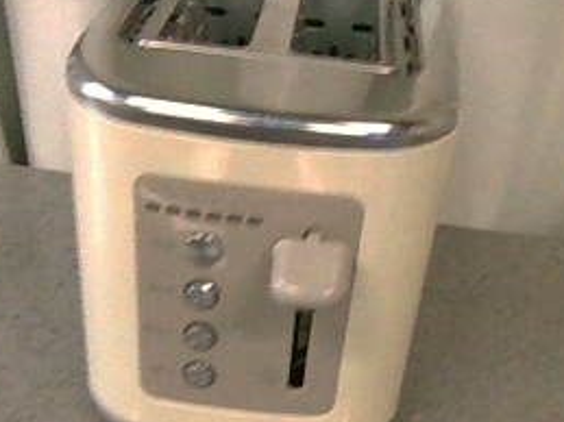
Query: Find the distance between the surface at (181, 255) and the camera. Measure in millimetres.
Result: About 356 millimetres.
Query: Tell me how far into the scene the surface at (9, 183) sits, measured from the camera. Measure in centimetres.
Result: Its depth is about 67.1 centimetres.
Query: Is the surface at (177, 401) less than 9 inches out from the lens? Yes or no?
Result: no
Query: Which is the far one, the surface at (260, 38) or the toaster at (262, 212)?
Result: My answer is the surface at (260, 38).
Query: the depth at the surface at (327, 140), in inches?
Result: Somewhere near 13.1 inches.
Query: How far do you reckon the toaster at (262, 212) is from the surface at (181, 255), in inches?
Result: Just about 1.6 inches.
